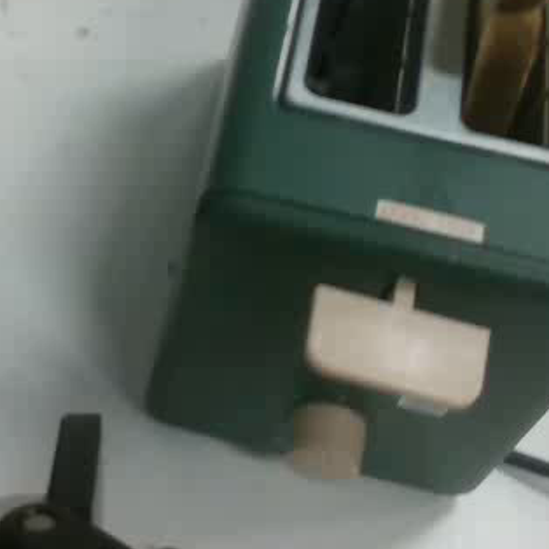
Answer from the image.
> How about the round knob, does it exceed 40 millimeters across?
No
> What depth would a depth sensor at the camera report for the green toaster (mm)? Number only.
297
